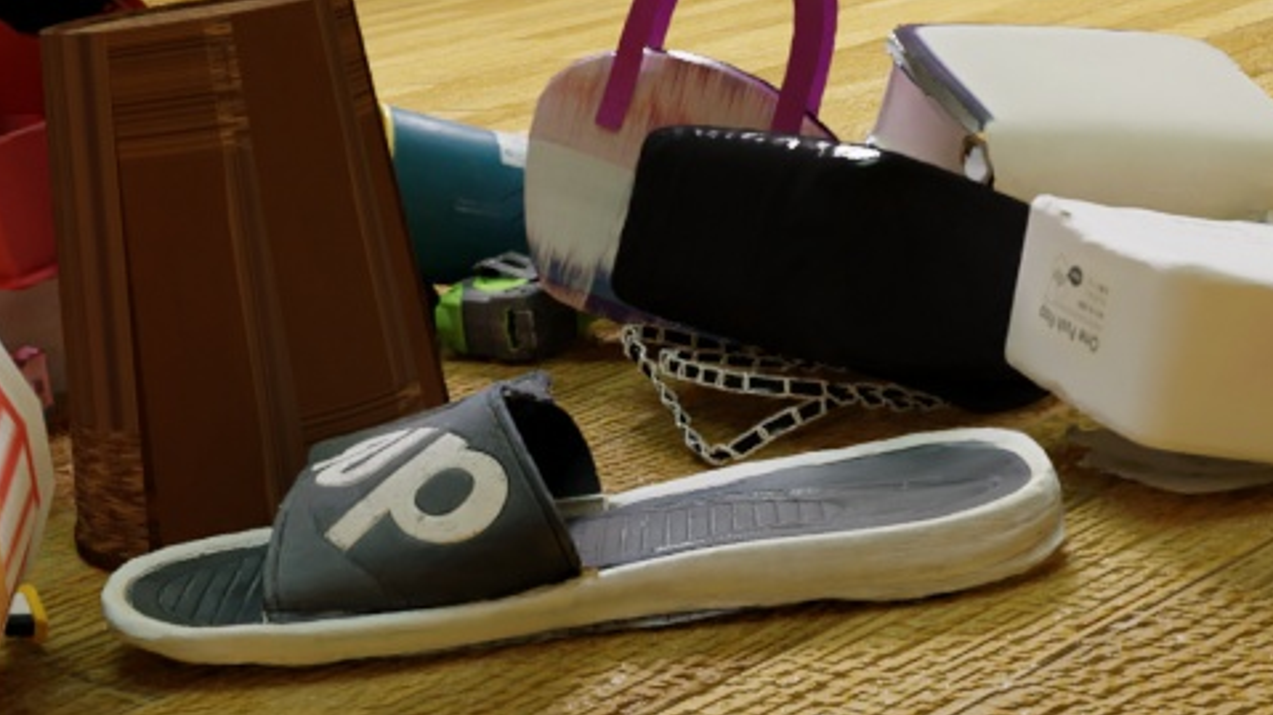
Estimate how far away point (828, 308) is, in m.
0.778
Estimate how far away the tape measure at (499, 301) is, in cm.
99.8
